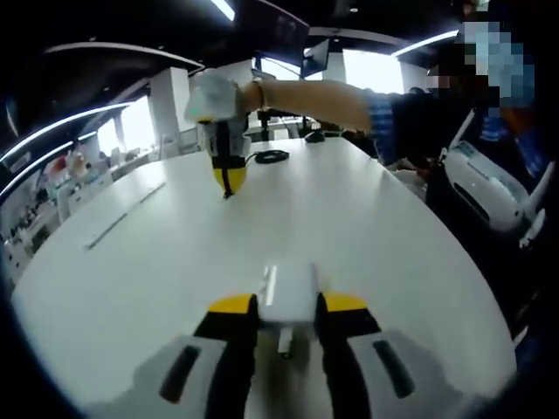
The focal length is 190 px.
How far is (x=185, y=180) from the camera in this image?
450 mm

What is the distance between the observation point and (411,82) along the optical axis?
3250mm

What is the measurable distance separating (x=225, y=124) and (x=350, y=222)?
0.779ft

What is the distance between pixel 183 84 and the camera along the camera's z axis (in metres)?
3.34

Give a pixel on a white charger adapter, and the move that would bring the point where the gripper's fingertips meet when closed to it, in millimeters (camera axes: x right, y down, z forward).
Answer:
[291, 292], offset (7, 4, -12)

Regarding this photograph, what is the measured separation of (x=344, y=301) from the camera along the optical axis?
93mm

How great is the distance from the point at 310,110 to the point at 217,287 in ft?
0.98

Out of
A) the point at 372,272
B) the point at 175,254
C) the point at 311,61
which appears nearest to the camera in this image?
the point at 372,272

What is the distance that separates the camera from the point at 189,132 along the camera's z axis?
309.4 cm

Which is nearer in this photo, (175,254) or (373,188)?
(175,254)

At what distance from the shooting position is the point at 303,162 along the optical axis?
44.7 centimetres

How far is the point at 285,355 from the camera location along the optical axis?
0.09m

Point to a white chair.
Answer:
(480, 183)

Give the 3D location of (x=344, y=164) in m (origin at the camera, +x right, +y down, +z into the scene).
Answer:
(0.141, -0.104, 0.406)

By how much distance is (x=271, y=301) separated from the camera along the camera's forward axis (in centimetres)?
10.7

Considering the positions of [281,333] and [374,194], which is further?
[374,194]

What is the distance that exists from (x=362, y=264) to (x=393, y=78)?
5519mm

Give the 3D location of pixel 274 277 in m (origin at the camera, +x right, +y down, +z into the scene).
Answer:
(-0.007, 0.048, 0.125)

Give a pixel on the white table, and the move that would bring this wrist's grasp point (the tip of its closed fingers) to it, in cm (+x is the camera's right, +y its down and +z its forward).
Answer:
(367, 236), offset (9.2, -2.1, 6.0)

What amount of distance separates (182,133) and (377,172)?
387.0cm
